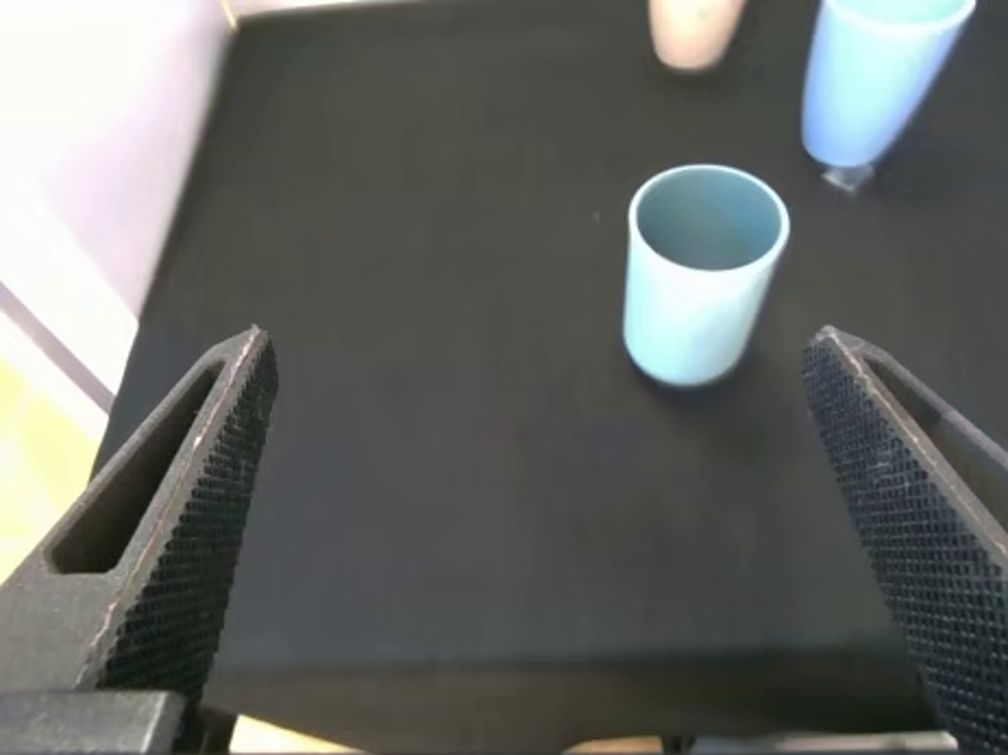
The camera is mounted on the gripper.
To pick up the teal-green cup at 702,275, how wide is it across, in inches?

I'd estimate 2.6 in.

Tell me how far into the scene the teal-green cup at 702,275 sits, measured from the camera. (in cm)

I'd estimate 31.6 cm.

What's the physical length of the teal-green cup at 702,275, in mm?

Somewhere around 114 mm.

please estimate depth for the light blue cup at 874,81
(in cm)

40.4 cm from the camera.

